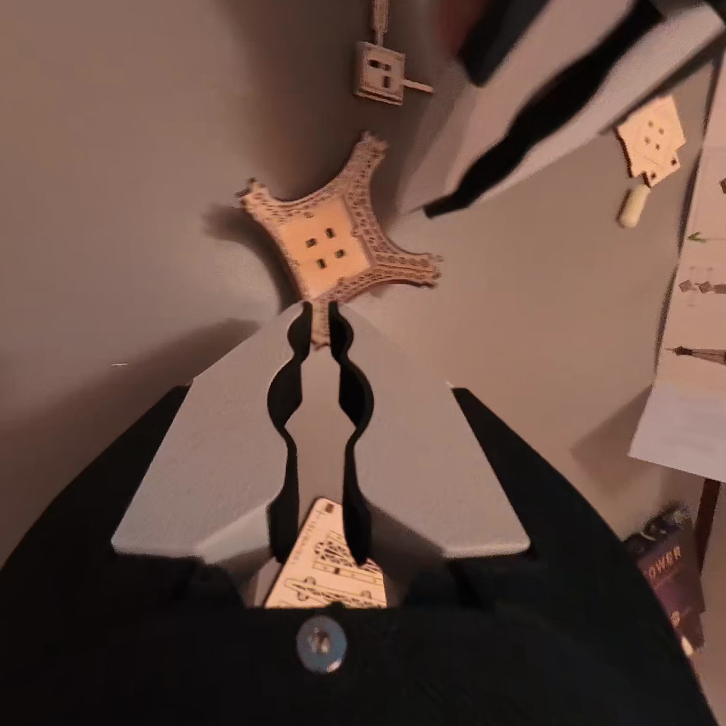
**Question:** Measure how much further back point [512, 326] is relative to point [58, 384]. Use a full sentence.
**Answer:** The front-to-back separation from point [58, 384] back to point [512, 326] is 10.1 cm.

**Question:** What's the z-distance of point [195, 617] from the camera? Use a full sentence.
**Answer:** The distance between the camera and point [195, 617] comes out to 5.1 cm.

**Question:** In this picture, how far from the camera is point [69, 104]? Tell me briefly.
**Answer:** The camera is separated from point [69, 104] by 15.0 cm.

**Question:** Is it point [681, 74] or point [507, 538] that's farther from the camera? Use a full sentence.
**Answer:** In this photo, of point [681, 74] and point [507, 538], the more distant one is point [681, 74].

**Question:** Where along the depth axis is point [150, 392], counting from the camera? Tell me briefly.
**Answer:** The range from the camera to point [150, 392] is 17.3 cm.

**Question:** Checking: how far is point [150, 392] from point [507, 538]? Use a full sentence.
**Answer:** Point [507, 538] lies at a distance from point [150, 392] of about 15.4 cm.

